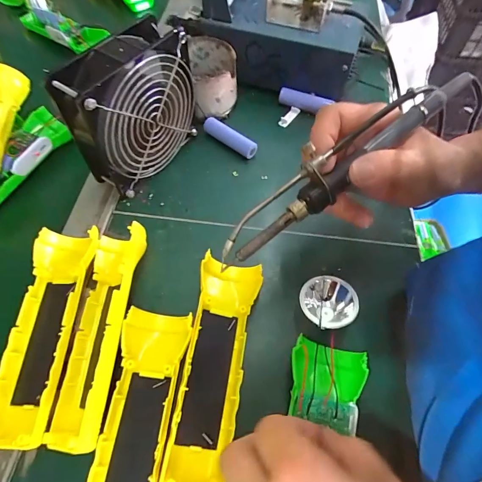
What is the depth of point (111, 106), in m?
0.279
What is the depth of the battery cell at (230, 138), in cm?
36.2
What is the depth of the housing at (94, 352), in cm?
25.3
